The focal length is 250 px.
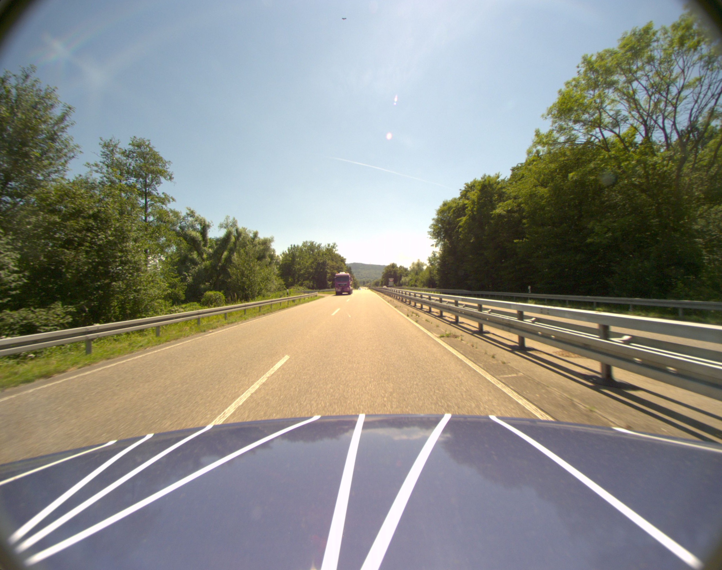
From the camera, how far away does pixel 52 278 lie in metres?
8.56

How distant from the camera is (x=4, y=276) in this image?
6.64 m

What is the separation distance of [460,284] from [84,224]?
41168mm

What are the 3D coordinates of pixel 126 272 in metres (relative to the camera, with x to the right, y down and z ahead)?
(-8.84, -0.56, 9.50)

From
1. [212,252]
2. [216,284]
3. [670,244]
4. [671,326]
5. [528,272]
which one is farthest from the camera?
[216,284]

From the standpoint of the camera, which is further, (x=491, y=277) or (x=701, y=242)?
(x=491, y=277)

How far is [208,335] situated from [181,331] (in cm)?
141

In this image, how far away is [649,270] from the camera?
48.4 ft

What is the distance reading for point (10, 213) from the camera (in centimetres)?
743

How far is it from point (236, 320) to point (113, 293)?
5060mm

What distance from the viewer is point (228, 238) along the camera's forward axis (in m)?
46.5

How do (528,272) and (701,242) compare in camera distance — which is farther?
(528,272)

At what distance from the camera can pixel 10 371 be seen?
5.68m

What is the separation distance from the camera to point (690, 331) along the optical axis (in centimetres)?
848

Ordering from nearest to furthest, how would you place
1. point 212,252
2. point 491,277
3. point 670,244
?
point 670,244 < point 491,277 < point 212,252

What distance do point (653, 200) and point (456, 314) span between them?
17.1m

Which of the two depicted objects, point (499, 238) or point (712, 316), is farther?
point (499, 238)

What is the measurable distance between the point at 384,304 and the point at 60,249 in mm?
17298

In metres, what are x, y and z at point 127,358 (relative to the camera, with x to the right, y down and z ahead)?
(-5.84, 1.75, 6.31)

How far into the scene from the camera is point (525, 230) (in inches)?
969

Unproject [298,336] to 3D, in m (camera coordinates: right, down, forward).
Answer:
(-2.15, 1.64, 8.55)

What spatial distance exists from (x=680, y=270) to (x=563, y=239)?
701 centimetres

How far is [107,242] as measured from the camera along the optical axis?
29.4ft
